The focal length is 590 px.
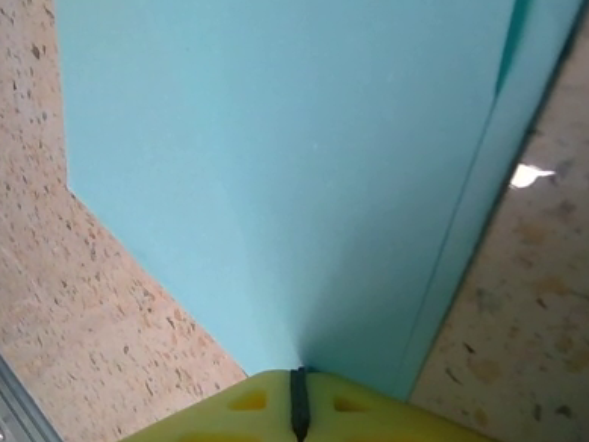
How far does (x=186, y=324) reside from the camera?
12.3cm

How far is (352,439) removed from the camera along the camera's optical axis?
7.1 cm

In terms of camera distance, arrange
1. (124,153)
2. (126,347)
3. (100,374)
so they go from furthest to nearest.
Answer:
1. (100,374)
2. (126,347)
3. (124,153)

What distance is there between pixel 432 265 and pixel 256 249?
34mm

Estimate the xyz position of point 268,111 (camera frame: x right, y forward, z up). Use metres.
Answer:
(-0.003, 0.078, 0.015)

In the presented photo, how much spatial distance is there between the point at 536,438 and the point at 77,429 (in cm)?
21.5

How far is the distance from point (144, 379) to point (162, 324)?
31mm

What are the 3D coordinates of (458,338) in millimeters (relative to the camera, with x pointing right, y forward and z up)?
(19, 68, -13)

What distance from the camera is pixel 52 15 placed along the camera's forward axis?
0.117 metres

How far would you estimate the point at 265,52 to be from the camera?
0.075m

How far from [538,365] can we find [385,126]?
3.0 centimetres

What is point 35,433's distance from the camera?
0.321 m

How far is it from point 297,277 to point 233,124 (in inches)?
0.95

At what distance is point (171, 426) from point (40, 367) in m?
0.201

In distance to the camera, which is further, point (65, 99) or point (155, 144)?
point (65, 99)

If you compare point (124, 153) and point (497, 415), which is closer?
point (497, 415)

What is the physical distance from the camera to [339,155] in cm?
7.2

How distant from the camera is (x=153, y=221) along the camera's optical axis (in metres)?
0.117

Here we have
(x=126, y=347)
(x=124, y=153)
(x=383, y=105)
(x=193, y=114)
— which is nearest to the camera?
(x=383, y=105)

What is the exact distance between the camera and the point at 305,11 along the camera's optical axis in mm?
67

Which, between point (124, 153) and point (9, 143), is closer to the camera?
point (124, 153)

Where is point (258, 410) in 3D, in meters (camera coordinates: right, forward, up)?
(-0.005, 0.078, -0.025)

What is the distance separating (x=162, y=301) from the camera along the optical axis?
0.419 feet
